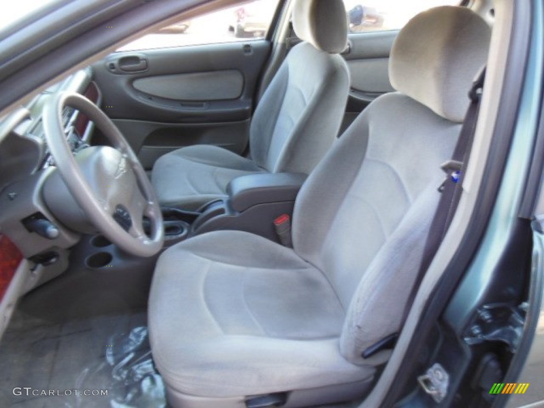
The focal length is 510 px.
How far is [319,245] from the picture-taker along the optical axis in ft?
5.13

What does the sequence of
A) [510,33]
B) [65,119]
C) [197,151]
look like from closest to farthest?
1. [510,33]
2. [65,119]
3. [197,151]

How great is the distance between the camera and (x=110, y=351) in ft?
5.47

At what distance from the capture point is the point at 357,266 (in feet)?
4.42

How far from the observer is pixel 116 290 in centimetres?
167

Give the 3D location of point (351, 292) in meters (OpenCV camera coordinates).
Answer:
(0.21, 0.23, 1.34)

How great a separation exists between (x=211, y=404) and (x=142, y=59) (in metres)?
1.88

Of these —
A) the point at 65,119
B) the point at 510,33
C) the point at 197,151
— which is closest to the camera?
the point at 510,33

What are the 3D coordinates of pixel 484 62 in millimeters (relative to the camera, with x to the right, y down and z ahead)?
(415, -276, 1005)

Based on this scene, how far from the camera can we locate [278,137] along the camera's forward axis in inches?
83.0

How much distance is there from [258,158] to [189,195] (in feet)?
1.54

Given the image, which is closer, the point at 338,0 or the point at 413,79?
the point at 413,79

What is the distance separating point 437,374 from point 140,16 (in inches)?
34.8

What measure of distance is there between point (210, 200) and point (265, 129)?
49 centimetres

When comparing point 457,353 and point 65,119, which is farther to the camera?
point 65,119

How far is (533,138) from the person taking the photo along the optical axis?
0.86 metres

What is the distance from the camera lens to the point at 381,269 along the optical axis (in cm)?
110

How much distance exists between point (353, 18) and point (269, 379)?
7.11 ft

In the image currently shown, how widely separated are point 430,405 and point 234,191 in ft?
3.04

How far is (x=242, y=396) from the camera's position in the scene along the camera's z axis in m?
1.18

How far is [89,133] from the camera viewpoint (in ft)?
6.63

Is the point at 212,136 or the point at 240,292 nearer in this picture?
the point at 240,292

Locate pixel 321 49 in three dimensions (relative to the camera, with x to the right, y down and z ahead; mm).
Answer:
(173, -542, 1804)
